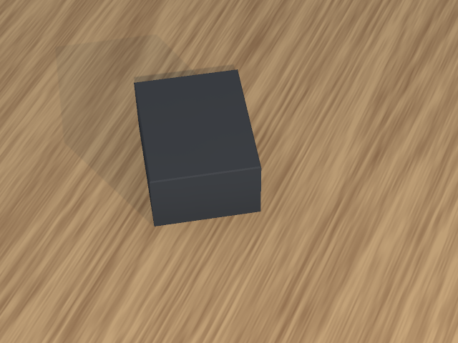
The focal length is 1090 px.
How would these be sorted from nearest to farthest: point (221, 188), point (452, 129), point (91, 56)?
point (221, 188), point (452, 129), point (91, 56)

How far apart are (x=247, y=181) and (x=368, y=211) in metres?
0.086

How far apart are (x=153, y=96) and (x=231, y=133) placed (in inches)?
2.36

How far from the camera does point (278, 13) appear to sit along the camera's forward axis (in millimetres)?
823

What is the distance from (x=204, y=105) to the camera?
70.2 centimetres

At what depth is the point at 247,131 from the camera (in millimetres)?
687

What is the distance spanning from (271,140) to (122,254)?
0.134 meters

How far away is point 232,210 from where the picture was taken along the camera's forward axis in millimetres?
698

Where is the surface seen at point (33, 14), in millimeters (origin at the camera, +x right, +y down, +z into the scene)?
(-148, -119, 826)

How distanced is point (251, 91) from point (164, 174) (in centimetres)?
13.4

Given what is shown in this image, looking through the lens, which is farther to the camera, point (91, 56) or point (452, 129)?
point (91, 56)

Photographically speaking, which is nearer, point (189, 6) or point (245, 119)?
point (245, 119)

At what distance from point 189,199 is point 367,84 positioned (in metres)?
0.174

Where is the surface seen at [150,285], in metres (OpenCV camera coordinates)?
(-0.048, 0.070, 0.670)

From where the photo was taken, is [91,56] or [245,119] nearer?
[245,119]

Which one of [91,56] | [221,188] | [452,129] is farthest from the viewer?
[91,56]

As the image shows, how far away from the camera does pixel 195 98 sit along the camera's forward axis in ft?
2.314

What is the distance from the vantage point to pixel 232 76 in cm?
71.8

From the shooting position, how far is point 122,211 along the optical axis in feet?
2.317

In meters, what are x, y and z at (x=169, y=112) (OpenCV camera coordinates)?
(-0.038, -0.038, 0.698)

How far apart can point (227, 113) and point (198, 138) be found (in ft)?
0.090

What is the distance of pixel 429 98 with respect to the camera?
766mm

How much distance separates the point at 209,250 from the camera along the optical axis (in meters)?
0.686
